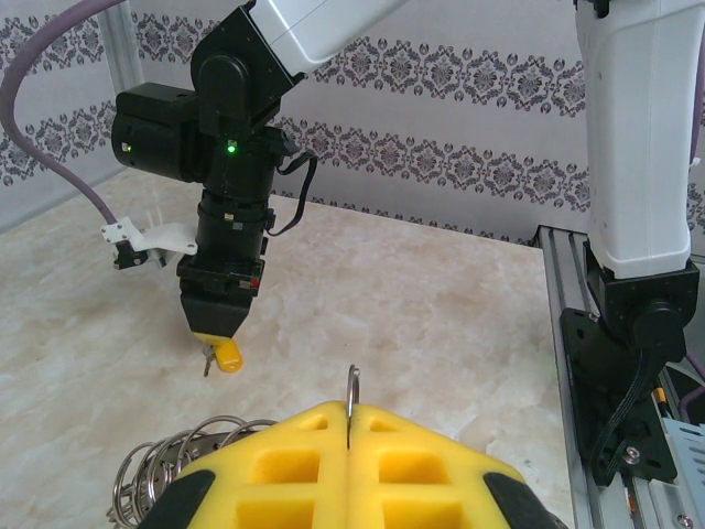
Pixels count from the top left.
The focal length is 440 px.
Question: Under 50 cm from the camera, the point at (x=96, y=450)?
Answer: Yes.

Question: In this picture, how far from the camera is the point at (x=220, y=473)? Round it. Reply in plain English.
Answer: Somewhere near 6 cm.

Question: Estimate depth: the point at (x=603, y=347). Round it. Reply in plain English.
Answer: 38 cm.

